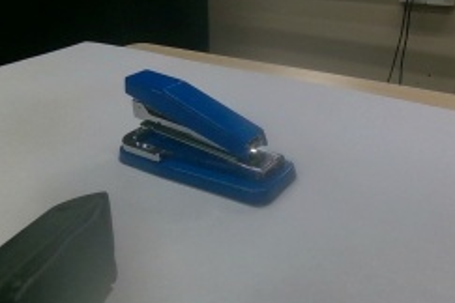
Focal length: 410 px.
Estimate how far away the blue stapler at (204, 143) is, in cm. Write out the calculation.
Real size: about 5.9 cm
Endpoints: (192, 184), (218, 102)
Size in the image = sqrt((218 - 192)^2 + (184 - 102)^2) = 86 px
Distance from the camera = focal length * real size / size in the image = 410 * 5.9 / 86 = 28.1 cm
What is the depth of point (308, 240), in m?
0.231
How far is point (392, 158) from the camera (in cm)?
30.6
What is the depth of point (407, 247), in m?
0.223
